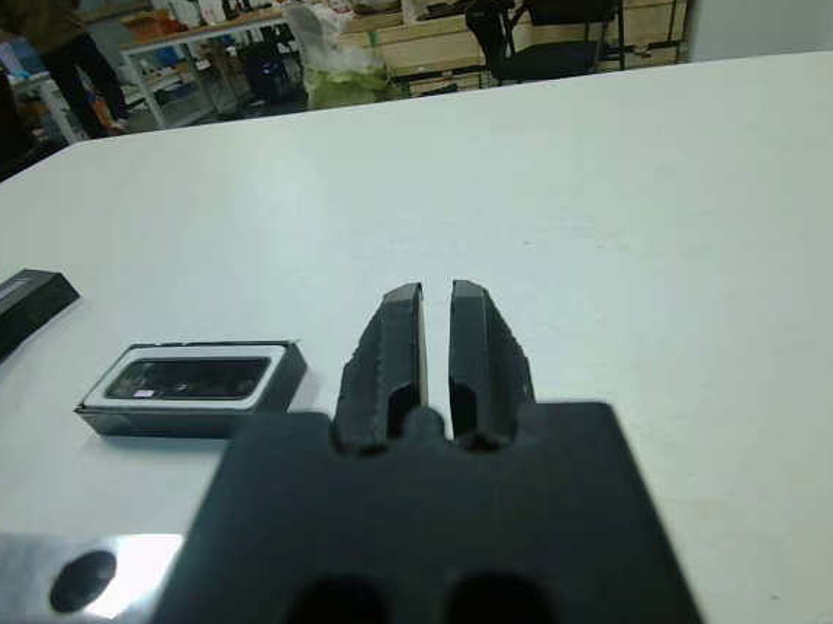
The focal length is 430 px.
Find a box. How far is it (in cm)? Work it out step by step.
Position in the image: (164, 389)
Edges: (92, 389), (296, 389)
Apparent size = 296 - 92 = 204 px
Actual size ≈ 10.8 cm
Depth = focal length · actual size / apparent size = 430 · 10.8 / 204 = 22.8 cm
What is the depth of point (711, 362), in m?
0.203
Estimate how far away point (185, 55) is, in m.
3.614
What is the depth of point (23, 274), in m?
0.342
